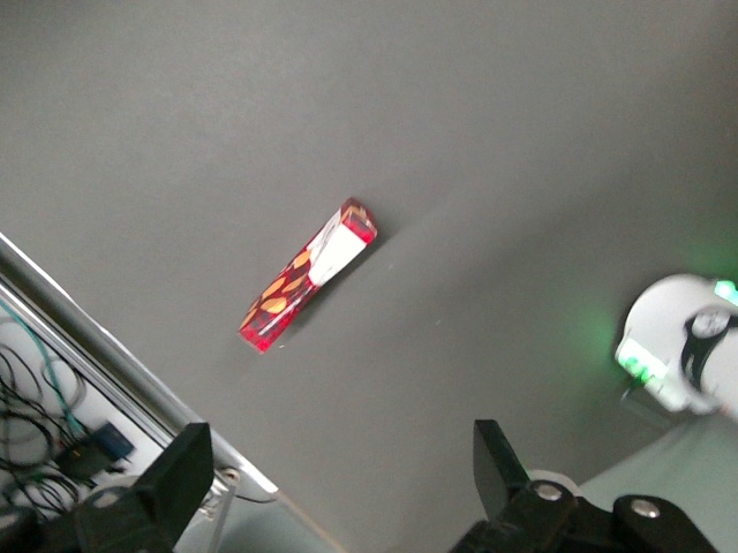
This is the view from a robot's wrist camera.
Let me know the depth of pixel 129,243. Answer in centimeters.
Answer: 61.5 cm
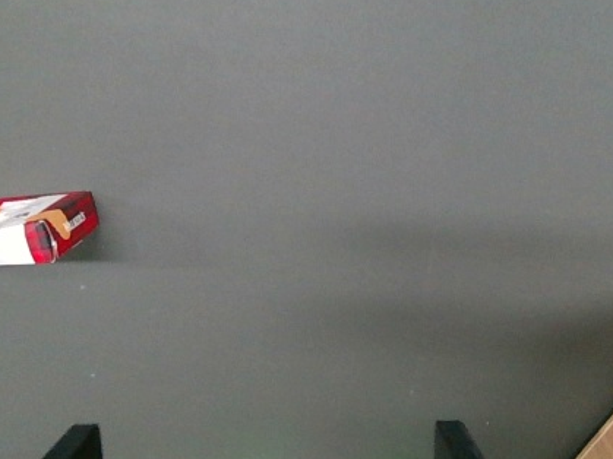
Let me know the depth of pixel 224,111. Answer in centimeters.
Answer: 56.5 cm
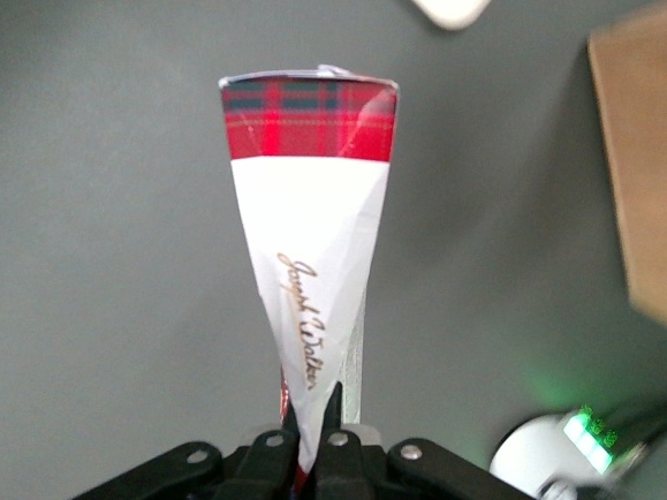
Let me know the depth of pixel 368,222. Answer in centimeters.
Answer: 12.3 cm
